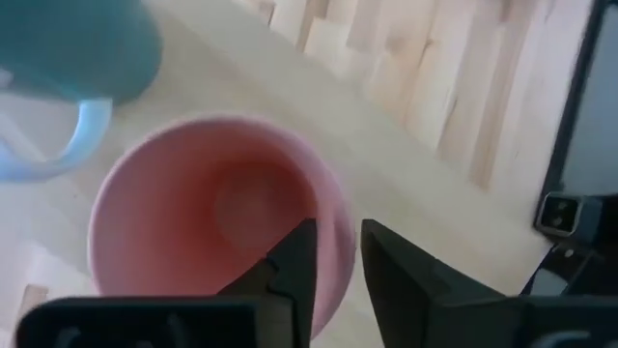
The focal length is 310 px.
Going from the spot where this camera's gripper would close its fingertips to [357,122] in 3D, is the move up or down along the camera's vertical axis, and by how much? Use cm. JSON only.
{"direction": "up", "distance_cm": 5.6}

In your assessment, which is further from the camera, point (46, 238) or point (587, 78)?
point (587, 78)

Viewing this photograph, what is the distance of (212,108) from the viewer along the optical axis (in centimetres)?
19.9

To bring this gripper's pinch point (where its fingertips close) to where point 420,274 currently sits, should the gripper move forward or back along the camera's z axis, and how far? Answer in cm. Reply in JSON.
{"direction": "back", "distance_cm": 4.3}

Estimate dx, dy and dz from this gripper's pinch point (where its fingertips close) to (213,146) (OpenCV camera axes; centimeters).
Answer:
(-4.8, -3.1, 1.2)

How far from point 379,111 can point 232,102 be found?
0.315ft

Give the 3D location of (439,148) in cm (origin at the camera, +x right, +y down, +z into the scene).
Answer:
(14.9, -3.4, 36.3)

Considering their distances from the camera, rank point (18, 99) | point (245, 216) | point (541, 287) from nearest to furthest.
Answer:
point (245, 216) → point (18, 99) → point (541, 287)

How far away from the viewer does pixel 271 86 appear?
7.94 inches

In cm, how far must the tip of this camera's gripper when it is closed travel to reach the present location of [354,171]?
10.2

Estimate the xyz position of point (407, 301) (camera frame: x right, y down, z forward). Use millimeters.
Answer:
(21, 27, 68)

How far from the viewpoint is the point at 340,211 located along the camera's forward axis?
0.10 metres

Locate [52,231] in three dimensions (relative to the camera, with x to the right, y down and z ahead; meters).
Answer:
(-0.161, 0.033, 0.192)

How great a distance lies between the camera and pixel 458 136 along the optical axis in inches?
14.33

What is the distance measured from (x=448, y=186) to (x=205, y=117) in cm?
17.2

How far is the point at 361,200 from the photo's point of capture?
208mm

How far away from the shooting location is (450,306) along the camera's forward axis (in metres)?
0.05

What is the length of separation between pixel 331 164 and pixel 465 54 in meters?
0.27

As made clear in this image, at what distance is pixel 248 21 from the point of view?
200mm

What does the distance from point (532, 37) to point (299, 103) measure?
339 mm

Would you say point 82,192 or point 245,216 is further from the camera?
point 82,192

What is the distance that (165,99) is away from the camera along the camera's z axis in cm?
19.6

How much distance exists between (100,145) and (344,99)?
15.6 centimetres

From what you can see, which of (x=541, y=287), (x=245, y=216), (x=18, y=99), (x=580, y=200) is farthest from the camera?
(x=541, y=287)

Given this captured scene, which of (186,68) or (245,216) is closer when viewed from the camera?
(245,216)

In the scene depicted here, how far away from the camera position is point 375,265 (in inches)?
3.50

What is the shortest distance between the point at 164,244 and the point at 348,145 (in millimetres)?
126
